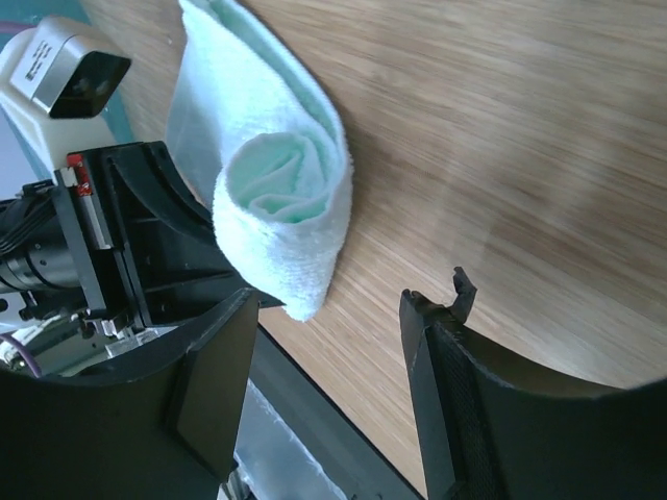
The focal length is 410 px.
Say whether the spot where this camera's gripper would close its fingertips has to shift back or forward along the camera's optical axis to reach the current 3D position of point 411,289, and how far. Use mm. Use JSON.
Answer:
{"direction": "forward", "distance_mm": 34}

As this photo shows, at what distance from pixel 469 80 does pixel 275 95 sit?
9.1 cm

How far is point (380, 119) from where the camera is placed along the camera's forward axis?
155 millimetres

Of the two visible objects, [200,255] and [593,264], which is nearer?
[593,264]

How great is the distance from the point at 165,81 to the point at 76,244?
15.0 cm

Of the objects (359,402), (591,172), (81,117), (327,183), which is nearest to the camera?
(591,172)

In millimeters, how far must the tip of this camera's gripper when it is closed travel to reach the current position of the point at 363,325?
84

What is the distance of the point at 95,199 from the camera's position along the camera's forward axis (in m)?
0.209

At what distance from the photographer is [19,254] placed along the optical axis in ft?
0.729

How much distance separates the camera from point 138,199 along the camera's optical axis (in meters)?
0.224

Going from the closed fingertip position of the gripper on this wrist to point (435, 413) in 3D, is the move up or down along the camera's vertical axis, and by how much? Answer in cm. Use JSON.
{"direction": "down", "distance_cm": 2.4}

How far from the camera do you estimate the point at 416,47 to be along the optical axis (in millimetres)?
132

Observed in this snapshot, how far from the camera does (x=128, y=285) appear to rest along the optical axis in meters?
0.226

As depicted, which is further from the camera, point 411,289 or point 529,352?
point 411,289

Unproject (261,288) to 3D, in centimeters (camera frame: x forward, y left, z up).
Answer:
(20.9, 3.8, -2.0)

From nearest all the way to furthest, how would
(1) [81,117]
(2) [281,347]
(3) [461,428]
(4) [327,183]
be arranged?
(3) [461,428], (4) [327,183], (1) [81,117], (2) [281,347]

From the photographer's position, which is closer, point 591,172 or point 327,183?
point 591,172

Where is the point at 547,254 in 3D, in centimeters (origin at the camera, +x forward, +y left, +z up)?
(12.6, -6.6, -0.2)

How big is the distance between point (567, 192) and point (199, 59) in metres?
0.184

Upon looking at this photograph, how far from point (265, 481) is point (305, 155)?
58.1cm

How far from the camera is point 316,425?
0.343m

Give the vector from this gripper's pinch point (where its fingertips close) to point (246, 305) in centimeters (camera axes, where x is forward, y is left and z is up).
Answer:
(-2.0, 2.5, 0.0)

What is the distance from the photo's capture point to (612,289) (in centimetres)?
11.5

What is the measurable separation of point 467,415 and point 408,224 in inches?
3.90

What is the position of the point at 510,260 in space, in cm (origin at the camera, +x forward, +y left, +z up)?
(13.8, -5.9, -0.4)

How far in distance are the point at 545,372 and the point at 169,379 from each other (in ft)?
0.234

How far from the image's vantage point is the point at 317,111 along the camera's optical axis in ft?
0.571
